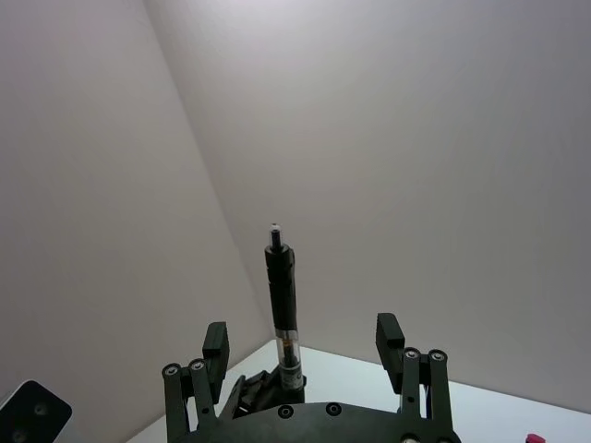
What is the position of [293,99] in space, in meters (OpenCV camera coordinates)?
(-0.001, -0.229, 0.676)

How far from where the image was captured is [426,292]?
2.056 feet

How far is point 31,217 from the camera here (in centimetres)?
72.4

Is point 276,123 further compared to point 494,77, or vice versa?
point 276,123

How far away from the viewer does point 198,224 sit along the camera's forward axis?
956 mm

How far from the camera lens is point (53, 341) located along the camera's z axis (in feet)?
2.40

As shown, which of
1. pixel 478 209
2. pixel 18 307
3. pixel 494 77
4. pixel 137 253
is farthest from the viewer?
pixel 137 253

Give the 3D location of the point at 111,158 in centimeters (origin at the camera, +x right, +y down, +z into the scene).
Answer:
(-41.7, -14.6, 82.7)

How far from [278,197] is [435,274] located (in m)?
0.37

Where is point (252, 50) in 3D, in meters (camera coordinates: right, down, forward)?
(-0.080, -0.334, 0.703)

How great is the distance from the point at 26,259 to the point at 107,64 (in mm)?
468

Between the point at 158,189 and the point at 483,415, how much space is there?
2.647 ft

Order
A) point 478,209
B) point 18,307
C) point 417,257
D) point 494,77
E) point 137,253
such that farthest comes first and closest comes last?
point 137,253 > point 18,307 > point 417,257 > point 478,209 > point 494,77

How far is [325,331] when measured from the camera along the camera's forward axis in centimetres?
88.4

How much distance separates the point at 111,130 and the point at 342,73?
1.825 feet

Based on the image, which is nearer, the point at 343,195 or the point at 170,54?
the point at 343,195

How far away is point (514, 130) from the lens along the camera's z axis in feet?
1.44

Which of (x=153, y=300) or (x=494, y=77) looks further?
(x=153, y=300)

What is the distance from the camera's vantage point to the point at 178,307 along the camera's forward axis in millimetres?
909

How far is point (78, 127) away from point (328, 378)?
775 millimetres

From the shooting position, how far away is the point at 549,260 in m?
0.47

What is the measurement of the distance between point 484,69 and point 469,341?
42.3 cm

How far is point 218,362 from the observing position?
0.15m
